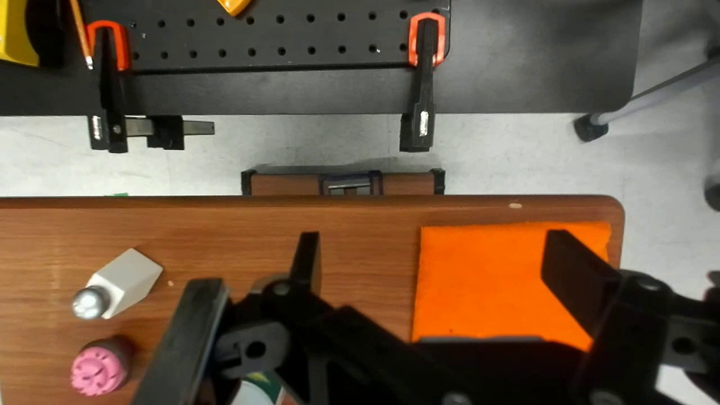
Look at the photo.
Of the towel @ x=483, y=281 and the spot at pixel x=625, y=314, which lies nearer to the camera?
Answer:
the spot at pixel x=625, y=314
